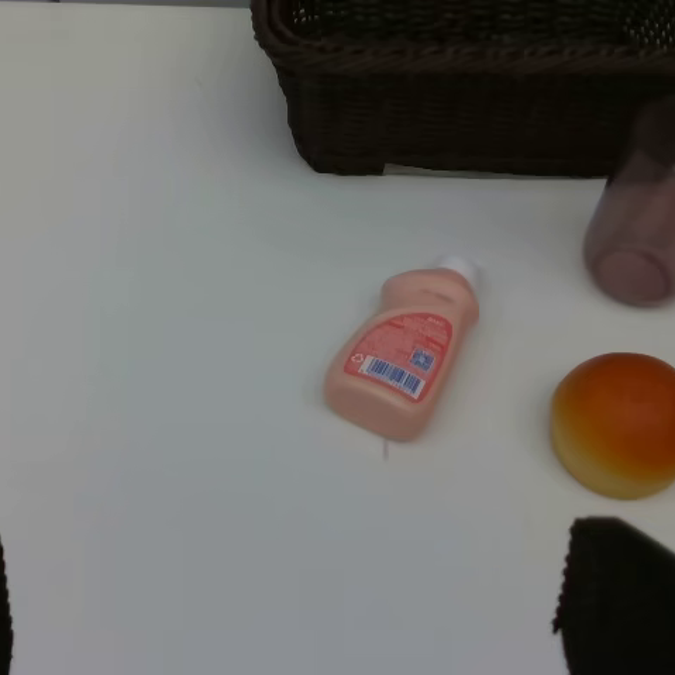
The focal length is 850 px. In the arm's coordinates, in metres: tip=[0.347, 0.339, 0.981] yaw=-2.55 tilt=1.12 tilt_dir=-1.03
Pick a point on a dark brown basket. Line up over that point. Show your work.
Dark brown basket: pixel (479, 97)
Where the gripper would land: below the image
Gap right in the image ≈ 0.137 m
Gap up in the image ≈ 0.358 m
Image right, in the arm's axes = (cos(yaw), sin(yaw)) = (cos(-2.55), sin(-2.55)) = (-0.830, -0.558)
Image up, in the arm's axes = (-sin(yaw), cos(yaw)) = (0.558, -0.830)
Move = gap right × image right + gap up × image up = 0.137 × (-0.830, -0.558) + 0.358 × (0.558, -0.830) = (0.086, -0.374) m
Target = tip + move = (0.347, 0.339) + (0.086, -0.374) = (0.433, -0.035) m
Length of the move = √(0.086² + (-0.374)²) = 0.384 m
Lined up before the move (within 0.02 m)? 0.384 ≥ 0.02, so no
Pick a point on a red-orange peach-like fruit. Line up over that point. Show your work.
Red-orange peach-like fruit: pixel (627, 423)
Where the gripper would land: below the image
Gap right in the image ≈ 0.187 m
Gap up in the image ≈ 0.171 m
Image right, in the arm's axes = (cos(yaw), sin(yaw)) = (cos(-2.55), sin(-2.55)) = (-0.830, -0.558)
Image up, in the arm's axes = (-sin(yaw), cos(yaw)) = (0.558, -0.830)
Move = gap right × image right + gap up × image up = 0.187 × (-0.830, -0.558) + 0.171 × (0.558, -0.830) = (-0.060, -0.246) m
Target = tip + move = (0.347, 0.339) + (-0.060, -0.246) = (0.287, 0.093) m
Length of the move = √((-0.060)² + (-0.246)²) = 0.253 m
Lined up before the move (within 0.02 m)? 0.253 ≥ 0.02, so no
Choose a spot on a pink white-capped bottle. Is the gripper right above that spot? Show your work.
Pink white-capped bottle: pixel (400, 351)
Where the gripper would land: below the image
Gap right in the image ≈ 0.088 m
Gap up in the image ≈ 0.214 m
Image right, in the arm's axes = (cos(yaw), sin(yaw)) = (cos(-2.55), sin(-2.55)) = (-0.830, -0.558)
Image up, in the arm's axes = (-sin(yaw), cos(yaw)) = (0.558, -0.830)
Move = gap right × image right + gap up × image up = 0.088 × (-0.830, -0.558) + 0.214 × (0.558, -0.830) = (0.046, -0.227) m
Target = tip + move = (0.347, 0.339) + (0.046, -0.227) = (0.393, 0.112) m
Length of the move = √(0.046² + (-0.227)²) = 0.232 m
Lined up (within 0.02 m)? 0.232 ≥ 0.02, so no
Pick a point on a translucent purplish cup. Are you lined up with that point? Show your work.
Translucent purplish cup: pixel (651, 210)
Where the gripper would land: below the image
Gap right in the image ≈ 0.214 m
Gap up in the image ≈ 0.277 m
Image right, in the arm's axes = (cos(yaw), sin(yaw)) = (cos(-2.55), sin(-2.55)) = (-0.830, -0.558)
Image up, in the arm's axes = (-sin(yaw), cos(yaw)) = (0.558, -0.830)
Move = gap right × image right + gap up × image up = 0.214 × (-0.830, -0.558) + 0.277 × (0.558, -0.830) = (-0.023, -0.349) m
Target = tip + move = (0.347, 0.339) + (-0.023, -0.349) = (0.324, -0.010) m
Length of the move = √((-0.023)² + (-0.349)²) = 0.350 m
Lined up (within 0.02 m)? 0.350 ≥ 0.02, so no
